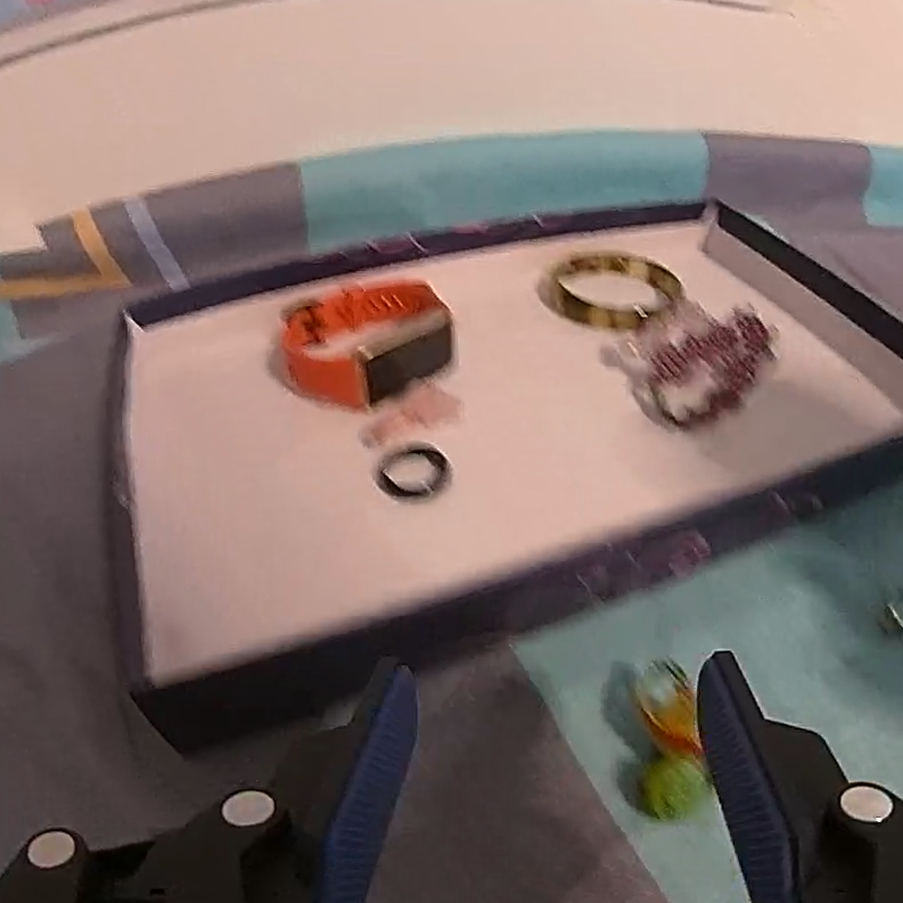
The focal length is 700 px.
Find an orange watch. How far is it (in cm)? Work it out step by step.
Position in the image: (399, 358)
Edge pixels: (288, 374), (450, 312)
Size in pixels = √((450 - 288)² + (374 - 312)²) = 173 px
Real size ≈ 6.3 cm
Depth = focal length · real size / size in pixels = 700 · 6.3 / 173 = 25.5 cm
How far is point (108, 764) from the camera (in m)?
0.139
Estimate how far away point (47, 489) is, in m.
0.200
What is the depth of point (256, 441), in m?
0.226
